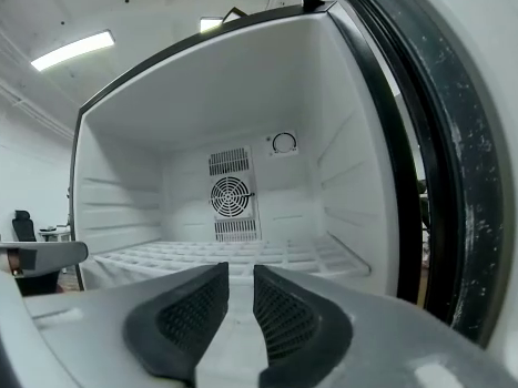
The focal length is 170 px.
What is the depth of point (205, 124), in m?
0.304
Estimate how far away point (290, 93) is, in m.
0.228
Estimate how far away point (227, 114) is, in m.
0.279
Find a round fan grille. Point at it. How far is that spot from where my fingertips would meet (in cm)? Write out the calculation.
Where the fingertips would meet: pixel (229, 261), depth ≈ 10.7 cm
Round fan grille: pixel (230, 192), depth ≈ 34.0 cm
Forward = object depth − fingertip depth = 34.0 − 10.7 = 23.3 cm
Right of the fingertips ≈ -1.4 cm
Down from the fingertips ≈ -3.4 cm
Straight-line distance = √(forward² + right² + down²) = √(23.3² + (-1.4)² + (-3.4)²) = 23.6 cm
